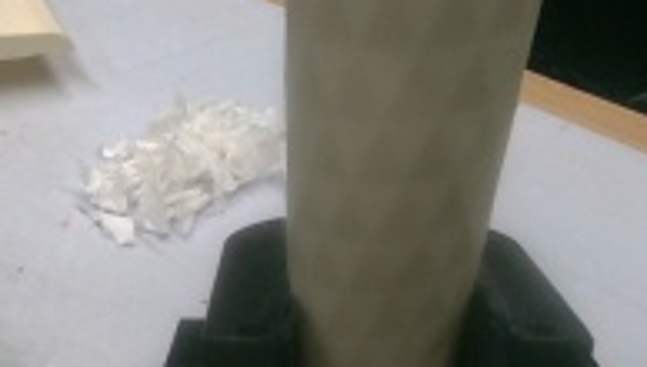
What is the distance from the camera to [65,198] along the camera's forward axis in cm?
36.6

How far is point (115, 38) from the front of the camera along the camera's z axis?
0.529m

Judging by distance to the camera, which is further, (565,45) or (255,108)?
(565,45)

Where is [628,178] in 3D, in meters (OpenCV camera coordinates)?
(0.182, -0.002, 0.440)

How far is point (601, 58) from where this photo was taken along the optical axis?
1.897 meters

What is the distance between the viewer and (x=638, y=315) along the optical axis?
0.336 meters

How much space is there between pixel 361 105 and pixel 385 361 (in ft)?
0.111

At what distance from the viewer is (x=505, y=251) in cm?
9.6

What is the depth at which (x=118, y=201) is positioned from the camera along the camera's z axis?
0.367 meters

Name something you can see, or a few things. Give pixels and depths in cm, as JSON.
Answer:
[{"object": "scraps", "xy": [185, 165], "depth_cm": 39.8}]

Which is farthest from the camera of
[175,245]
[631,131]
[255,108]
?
[631,131]

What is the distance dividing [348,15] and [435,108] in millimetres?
12

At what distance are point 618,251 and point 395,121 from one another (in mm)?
345

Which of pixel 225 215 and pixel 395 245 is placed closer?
pixel 395 245

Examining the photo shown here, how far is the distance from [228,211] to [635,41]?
5.480ft

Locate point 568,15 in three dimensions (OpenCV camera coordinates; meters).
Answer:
(0.642, -0.436, 1.970)

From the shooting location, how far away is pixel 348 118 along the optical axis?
6.9 cm

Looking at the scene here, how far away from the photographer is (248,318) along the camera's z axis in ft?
0.258
